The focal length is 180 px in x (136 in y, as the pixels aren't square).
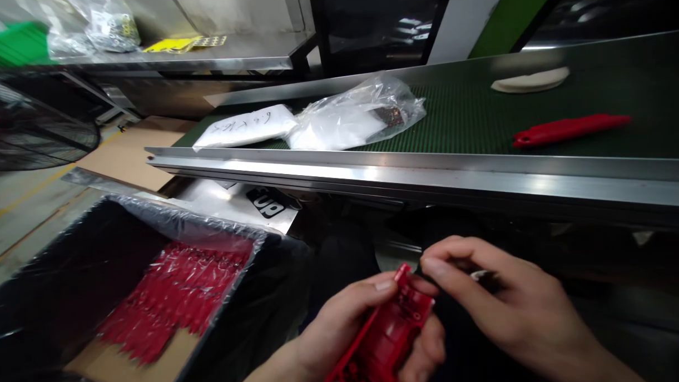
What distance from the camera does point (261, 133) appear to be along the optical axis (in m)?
0.39

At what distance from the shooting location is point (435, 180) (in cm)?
25.0

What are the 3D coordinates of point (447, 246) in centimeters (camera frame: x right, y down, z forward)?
(8.5, 5.9, 14.2)

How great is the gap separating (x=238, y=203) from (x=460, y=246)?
2.180ft

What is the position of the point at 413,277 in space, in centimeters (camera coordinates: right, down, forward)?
(6.7, 10.5, 16.1)

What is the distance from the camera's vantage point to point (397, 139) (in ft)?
1.07

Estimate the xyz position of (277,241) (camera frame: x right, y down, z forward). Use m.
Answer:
(-0.135, 0.148, 0.380)

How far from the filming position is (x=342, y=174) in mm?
276

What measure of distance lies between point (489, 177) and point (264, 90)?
653 mm

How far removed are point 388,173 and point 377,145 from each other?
0.10 metres

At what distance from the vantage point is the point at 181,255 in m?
0.58

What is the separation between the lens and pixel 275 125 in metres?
0.39

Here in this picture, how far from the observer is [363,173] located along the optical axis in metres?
0.28

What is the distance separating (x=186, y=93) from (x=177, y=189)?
50.5 cm

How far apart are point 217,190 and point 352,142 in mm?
604

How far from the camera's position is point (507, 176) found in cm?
22.9

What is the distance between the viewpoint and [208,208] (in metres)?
0.62
